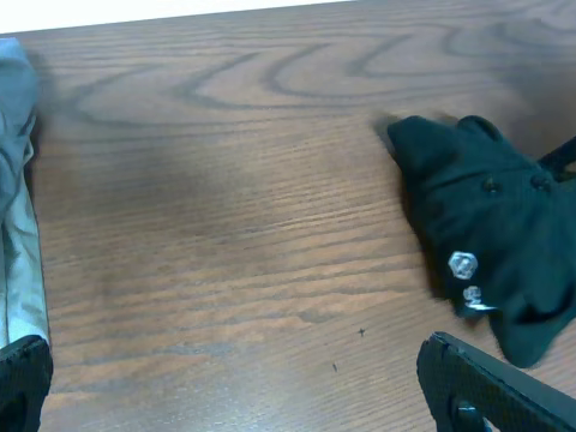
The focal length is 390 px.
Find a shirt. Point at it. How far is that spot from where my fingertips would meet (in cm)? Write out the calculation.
Where the fingertips would meet: at (233, 354), depth ~ 9.5 cm
Shirt: at (510, 240), depth ~ 29.1 cm
Forward = object depth - fingertip depth = 29.1 - 9.5 = 19.6 cm
Right of the fingertips ~ 20.7 cm
Down from the fingertips ~ -1.6 cm
Total distance = sqrt(forward**2 + right**2 + down**2) = sqrt(19.6**2 + 20.7**2 + (-1.6)**2) = 28.6 cm
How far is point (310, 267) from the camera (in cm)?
34.4
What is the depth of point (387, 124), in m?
0.419
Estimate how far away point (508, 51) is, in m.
0.495
